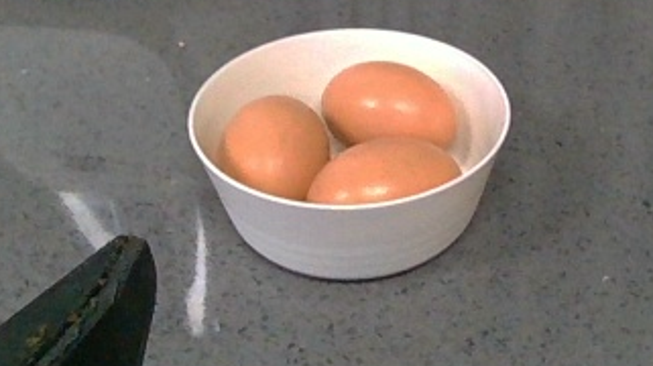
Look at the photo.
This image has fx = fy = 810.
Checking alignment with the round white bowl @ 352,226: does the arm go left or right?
Left

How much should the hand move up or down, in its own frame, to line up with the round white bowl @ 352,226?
Down 102 mm

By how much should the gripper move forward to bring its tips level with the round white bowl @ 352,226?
125 mm

